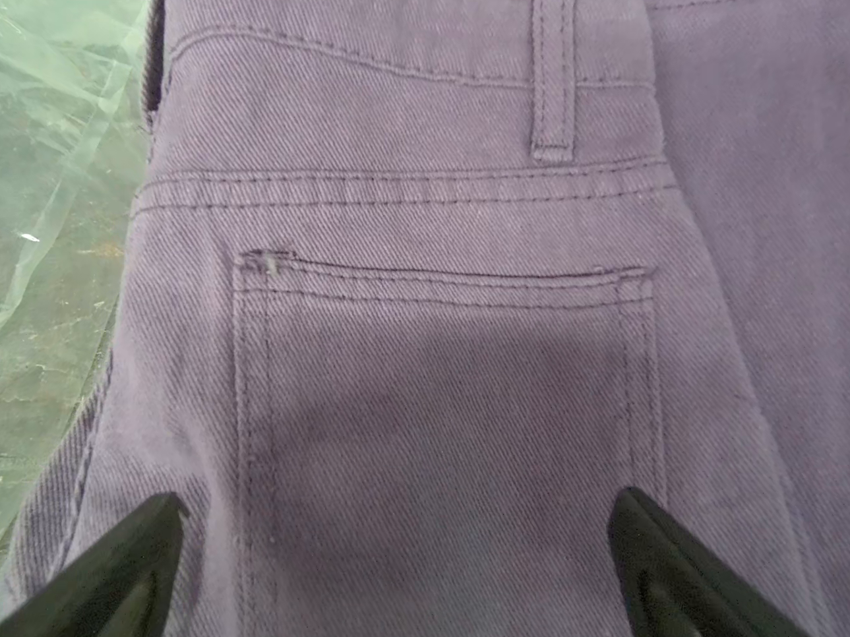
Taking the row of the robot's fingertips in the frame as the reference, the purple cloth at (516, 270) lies above it.
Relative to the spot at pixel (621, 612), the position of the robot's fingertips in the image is higher.
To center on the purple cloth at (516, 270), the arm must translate right.
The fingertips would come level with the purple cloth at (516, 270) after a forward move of 6.3 centimeters.
